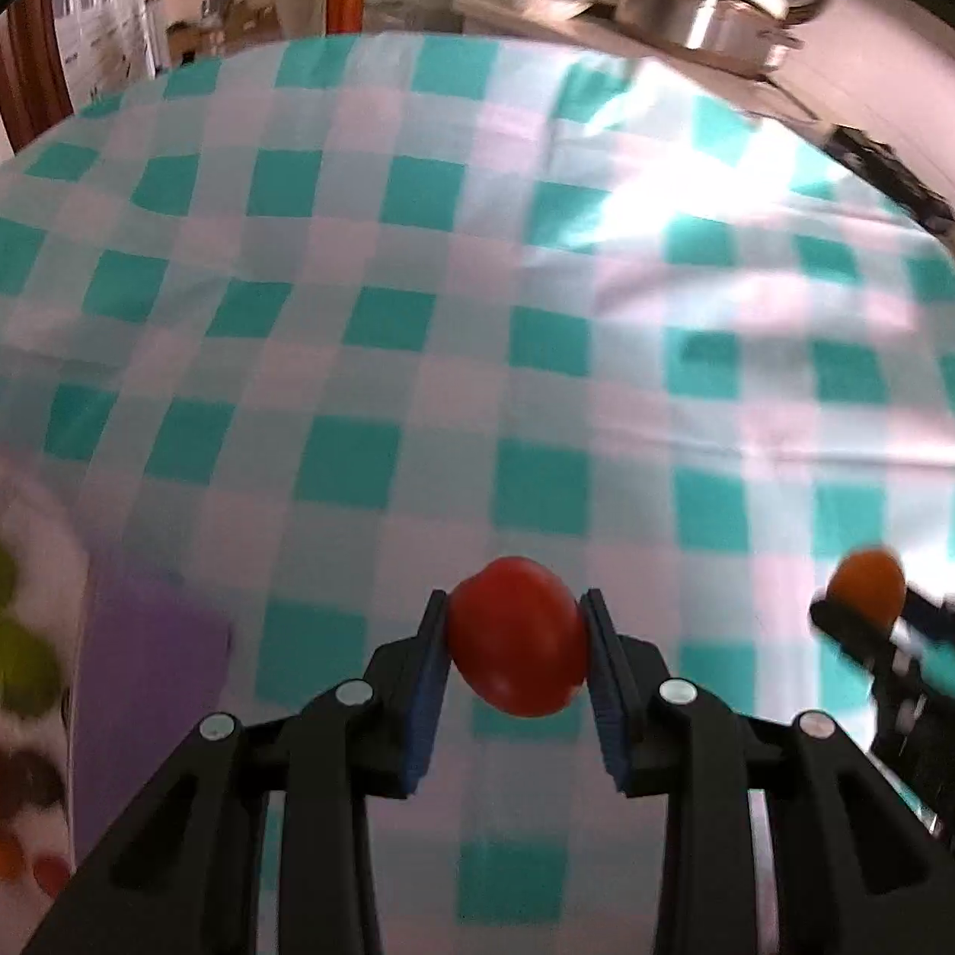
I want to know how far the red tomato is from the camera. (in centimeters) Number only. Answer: 10.1
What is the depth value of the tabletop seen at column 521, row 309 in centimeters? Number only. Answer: 32.1
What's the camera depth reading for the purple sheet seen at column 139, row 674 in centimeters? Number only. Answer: 18.1
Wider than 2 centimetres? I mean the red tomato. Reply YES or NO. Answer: YES.
